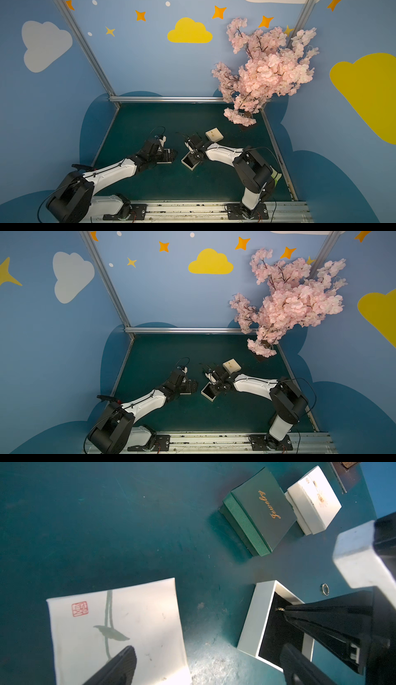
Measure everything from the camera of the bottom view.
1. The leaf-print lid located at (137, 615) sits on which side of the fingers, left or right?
left
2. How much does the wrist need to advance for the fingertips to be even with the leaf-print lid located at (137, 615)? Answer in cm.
2.3 centimetres
